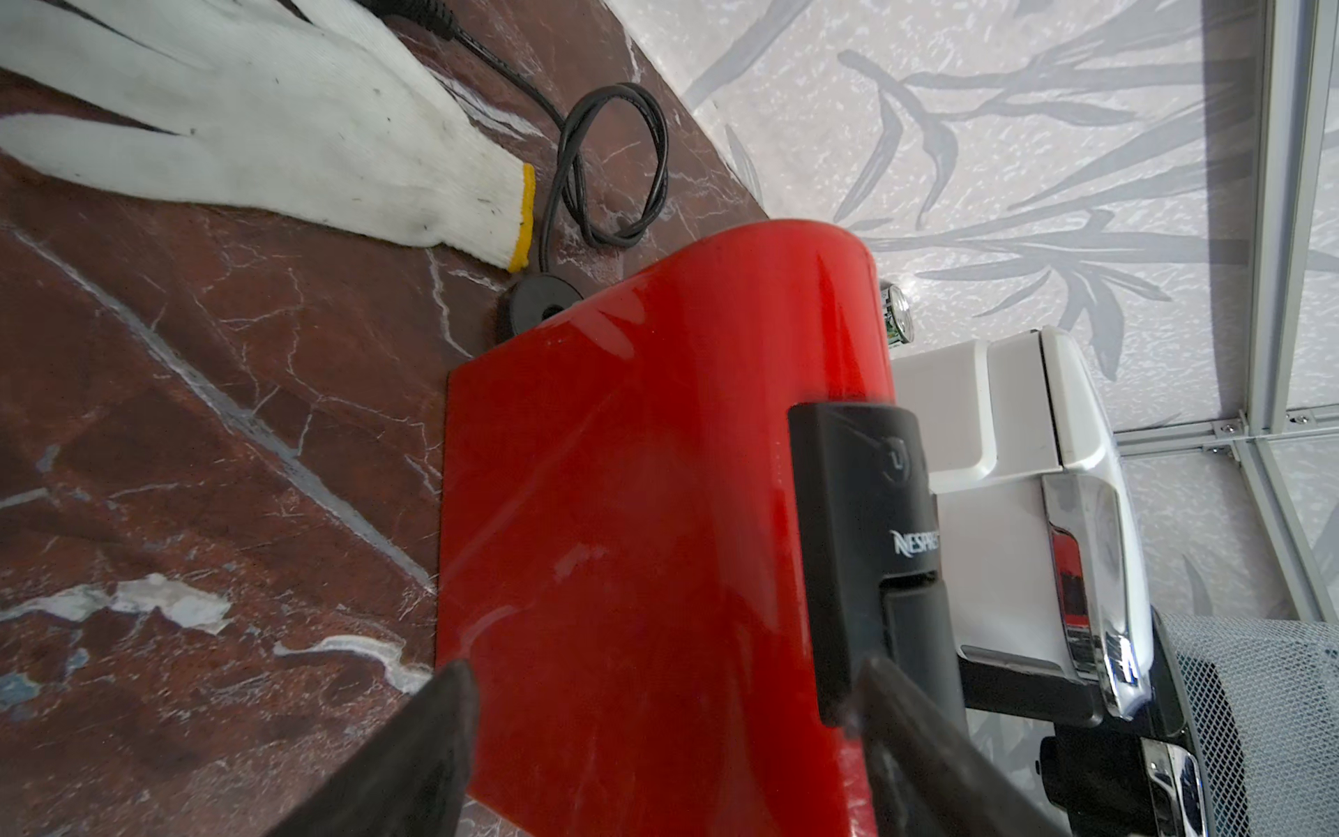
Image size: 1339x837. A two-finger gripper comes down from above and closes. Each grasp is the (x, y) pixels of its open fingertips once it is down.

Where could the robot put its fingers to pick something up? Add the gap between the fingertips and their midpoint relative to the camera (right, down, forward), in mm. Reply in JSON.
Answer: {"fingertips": [[566, 96], [593, 156]], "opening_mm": 38, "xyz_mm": [-57, -179, 309]}

